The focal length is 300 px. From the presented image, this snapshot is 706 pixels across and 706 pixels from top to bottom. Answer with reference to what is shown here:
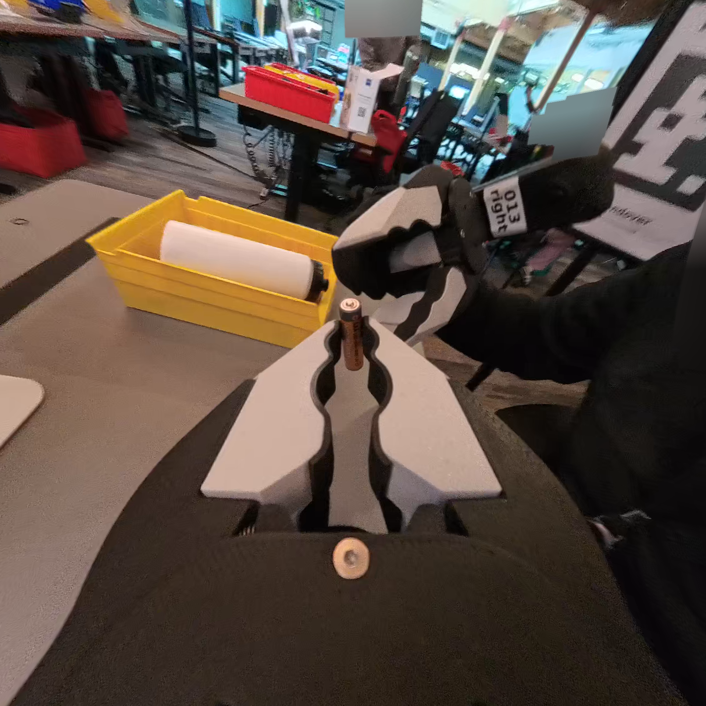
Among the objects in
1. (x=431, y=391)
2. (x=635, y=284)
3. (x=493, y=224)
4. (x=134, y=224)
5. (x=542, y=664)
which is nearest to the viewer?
(x=542, y=664)

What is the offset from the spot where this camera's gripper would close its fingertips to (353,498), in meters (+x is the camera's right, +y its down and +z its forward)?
(0.000, 0.174, 0.172)

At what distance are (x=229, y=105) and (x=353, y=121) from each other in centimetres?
469.4

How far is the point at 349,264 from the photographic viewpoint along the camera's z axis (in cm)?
25.3

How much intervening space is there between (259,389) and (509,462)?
2.76 inches

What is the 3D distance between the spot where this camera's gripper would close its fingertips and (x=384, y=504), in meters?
0.251

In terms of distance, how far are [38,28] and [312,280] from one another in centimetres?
251.7

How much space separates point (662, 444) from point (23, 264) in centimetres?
79.4

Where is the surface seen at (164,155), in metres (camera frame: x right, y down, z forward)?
(-1.683, -1.762, 2.640)

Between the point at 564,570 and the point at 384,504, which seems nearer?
the point at 564,570

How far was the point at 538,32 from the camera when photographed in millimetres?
4891

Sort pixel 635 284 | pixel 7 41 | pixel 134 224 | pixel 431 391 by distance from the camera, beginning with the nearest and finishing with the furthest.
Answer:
1. pixel 431 391
2. pixel 635 284
3. pixel 134 224
4. pixel 7 41

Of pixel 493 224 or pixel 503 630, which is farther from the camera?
pixel 493 224

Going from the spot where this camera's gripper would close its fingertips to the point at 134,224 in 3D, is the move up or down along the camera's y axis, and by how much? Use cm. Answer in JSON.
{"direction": "up", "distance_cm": 16.2}

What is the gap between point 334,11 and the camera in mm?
4821

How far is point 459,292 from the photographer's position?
8.65 inches

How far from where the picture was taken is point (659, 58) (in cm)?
41.3

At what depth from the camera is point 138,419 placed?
0.322 metres

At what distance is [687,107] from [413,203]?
0.542m

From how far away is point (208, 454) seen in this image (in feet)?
0.233

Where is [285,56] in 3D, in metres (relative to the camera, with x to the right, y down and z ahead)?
(-1.057, -4.676, 4.665)

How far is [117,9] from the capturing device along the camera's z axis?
2323 mm

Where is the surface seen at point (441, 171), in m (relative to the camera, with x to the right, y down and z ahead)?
(0.062, -0.127, 0.208)

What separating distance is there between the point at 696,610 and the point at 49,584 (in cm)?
46.8

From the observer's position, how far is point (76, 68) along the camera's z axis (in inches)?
88.88

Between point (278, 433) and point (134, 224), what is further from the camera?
point (134, 224)

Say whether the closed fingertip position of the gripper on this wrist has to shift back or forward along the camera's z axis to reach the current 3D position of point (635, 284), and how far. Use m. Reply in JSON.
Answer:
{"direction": "forward", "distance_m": 0.167}
